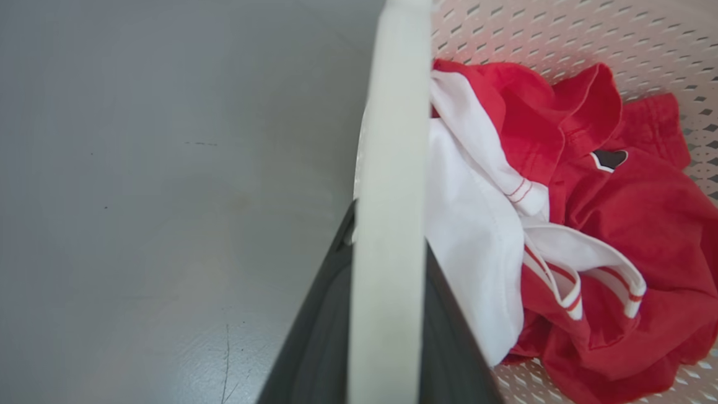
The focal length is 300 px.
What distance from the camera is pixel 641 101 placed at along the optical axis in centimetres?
17.3

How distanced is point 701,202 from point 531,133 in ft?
0.39

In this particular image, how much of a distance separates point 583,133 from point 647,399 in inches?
5.89

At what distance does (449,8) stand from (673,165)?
0.583 feet

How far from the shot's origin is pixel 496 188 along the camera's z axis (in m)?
0.13

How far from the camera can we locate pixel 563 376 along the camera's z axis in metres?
0.15

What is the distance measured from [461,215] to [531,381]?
0.12 m

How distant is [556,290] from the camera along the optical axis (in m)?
0.13

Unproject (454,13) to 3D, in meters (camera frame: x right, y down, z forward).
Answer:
(0.040, -0.078, 0.121)

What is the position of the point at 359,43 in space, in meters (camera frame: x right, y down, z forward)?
(0.000, -0.109, 0.204)

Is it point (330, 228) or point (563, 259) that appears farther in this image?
point (330, 228)

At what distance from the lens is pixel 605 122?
159 mm

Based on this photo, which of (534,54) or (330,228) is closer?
(534,54)

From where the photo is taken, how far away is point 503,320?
13.1cm

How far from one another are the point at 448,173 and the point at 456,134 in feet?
0.06

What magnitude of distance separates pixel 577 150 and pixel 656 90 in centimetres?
7.3

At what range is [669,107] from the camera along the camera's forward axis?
166 millimetres

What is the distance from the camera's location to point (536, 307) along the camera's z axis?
13.7 centimetres

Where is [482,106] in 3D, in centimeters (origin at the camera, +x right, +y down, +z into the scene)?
(5.4, -4.2, 13.0)

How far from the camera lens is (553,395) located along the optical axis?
162 mm
